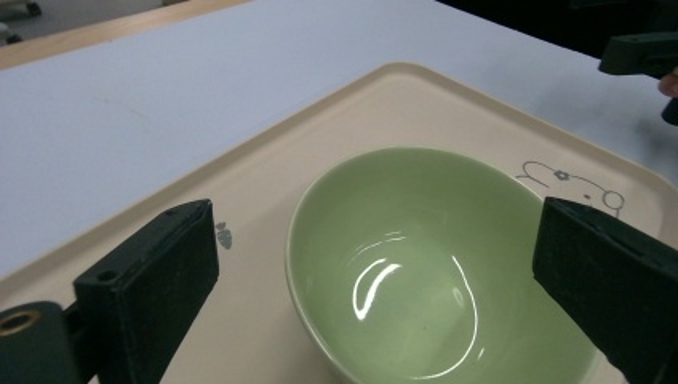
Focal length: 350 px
<question>Order pixel (384, 63) and pixel (303, 98) by distance to the camera: which is closest?</question>
<answer>Pixel (303, 98).</answer>
<question>What depth would a depth sensor at the camera report for pixel (413, 221)?</question>
<answer>Approx. 8 inches.</answer>
<question>What distance is pixel (293, 16) from the camera at?</question>
<answer>Approx. 17 inches.</answer>
<question>How far away from the viewer does pixel (626, 192) sit?</question>
<answer>Approx. 10 inches.</answer>
<question>Please report the distance between the lens and pixel (506, 304).</question>
<answer>Approx. 7 inches.</answer>
